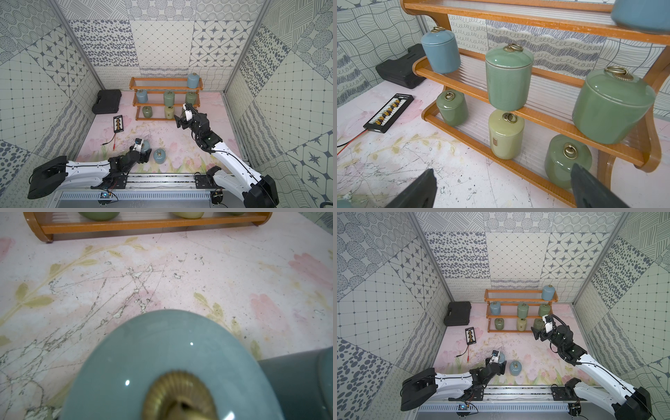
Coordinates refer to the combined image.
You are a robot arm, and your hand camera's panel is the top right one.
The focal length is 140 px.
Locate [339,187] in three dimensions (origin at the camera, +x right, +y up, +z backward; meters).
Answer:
(-0.381, -0.179, -0.334)

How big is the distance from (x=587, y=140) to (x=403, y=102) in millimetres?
550

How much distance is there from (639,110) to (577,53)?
34.8cm

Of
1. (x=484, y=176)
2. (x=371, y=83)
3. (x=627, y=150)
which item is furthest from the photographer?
(x=371, y=83)

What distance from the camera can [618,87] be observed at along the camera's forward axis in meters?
0.17

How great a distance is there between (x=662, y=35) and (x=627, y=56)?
1.103ft

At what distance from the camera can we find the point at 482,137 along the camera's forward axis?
0.40 metres

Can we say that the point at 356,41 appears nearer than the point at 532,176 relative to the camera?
No

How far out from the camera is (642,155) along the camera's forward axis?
7.66 inches

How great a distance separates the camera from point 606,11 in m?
0.21

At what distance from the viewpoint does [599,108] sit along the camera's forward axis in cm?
17.9

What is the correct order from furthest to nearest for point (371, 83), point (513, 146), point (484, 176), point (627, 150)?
point (371, 83) > point (484, 176) > point (513, 146) > point (627, 150)

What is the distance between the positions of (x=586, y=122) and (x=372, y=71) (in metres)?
0.81

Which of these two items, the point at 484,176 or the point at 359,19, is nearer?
the point at 484,176

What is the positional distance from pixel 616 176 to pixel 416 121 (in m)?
0.55

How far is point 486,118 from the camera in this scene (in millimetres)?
448

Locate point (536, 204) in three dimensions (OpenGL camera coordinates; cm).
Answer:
(6.6, -19.1, -30.2)

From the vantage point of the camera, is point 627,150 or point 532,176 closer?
point 627,150

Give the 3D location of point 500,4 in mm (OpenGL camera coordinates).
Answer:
(-6, 183, -266)

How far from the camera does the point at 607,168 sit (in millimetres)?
296

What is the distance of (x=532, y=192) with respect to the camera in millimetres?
317

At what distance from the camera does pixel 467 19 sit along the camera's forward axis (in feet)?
1.89

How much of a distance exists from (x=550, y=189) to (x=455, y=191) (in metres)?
0.20
